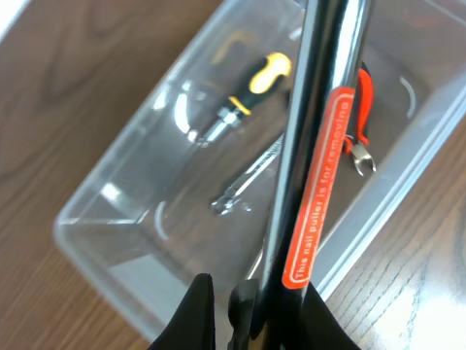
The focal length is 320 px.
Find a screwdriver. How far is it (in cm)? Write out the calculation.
Pixel: (267, 73)
Endpoints: (200, 141), (285, 56)
Size in the image = √((285 - 200)² + (141 - 56)²) = 120 px
True size ≈ 12.3 cm
Depth = focal length · true size / size in the image = 320 · 12.3 / 120 = 32.8 cm
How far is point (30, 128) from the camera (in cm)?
36.2
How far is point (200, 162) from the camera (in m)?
0.328
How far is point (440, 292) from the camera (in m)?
0.284
